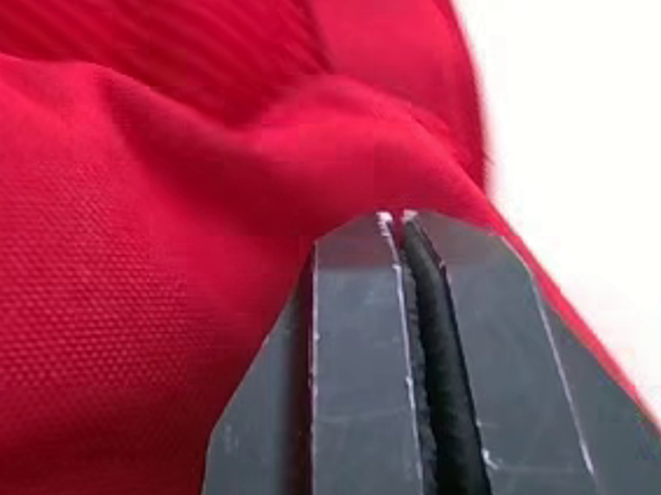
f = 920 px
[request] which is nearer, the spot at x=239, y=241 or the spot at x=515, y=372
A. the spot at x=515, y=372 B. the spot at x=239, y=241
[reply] A.
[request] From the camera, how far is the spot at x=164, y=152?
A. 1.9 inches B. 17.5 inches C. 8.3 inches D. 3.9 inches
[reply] D.
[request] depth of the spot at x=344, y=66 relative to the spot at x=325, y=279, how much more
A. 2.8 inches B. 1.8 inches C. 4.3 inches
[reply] B.
